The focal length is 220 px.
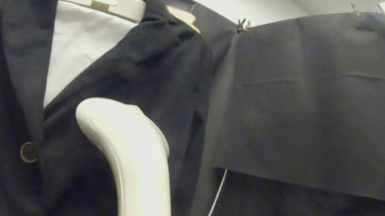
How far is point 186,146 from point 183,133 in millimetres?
17

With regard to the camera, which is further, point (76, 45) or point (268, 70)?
point (268, 70)

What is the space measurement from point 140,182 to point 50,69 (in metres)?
0.17

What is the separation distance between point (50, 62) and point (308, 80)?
2.267ft

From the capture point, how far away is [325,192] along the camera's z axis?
504mm

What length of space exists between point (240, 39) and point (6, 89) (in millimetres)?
981

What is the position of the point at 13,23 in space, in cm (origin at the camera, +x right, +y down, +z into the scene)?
(-18.3, -12.1, 16.9)

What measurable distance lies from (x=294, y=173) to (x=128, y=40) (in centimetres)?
57.7

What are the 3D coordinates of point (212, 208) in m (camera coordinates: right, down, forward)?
(0.091, 0.437, 0.780)

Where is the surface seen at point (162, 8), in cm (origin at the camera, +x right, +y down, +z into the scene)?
(-3.4, -16.7, 29.1)

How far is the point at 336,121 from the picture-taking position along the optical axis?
1.757 ft

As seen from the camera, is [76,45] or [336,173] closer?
[76,45]

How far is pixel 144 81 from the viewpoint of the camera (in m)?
0.24

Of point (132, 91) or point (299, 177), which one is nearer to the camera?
point (132, 91)

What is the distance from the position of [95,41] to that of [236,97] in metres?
0.68

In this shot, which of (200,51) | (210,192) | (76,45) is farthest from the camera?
(210,192)

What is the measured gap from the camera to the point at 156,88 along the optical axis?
25.2 centimetres

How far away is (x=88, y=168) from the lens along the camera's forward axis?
0.609 ft

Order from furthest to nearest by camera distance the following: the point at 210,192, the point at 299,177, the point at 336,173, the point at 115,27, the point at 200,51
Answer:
1. the point at 210,192
2. the point at 299,177
3. the point at 336,173
4. the point at 200,51
5. the point at 115,27

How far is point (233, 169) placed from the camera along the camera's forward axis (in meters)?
0.73

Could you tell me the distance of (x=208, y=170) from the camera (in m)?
0.79

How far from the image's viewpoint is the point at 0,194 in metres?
0.13

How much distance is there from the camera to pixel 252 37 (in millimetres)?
925
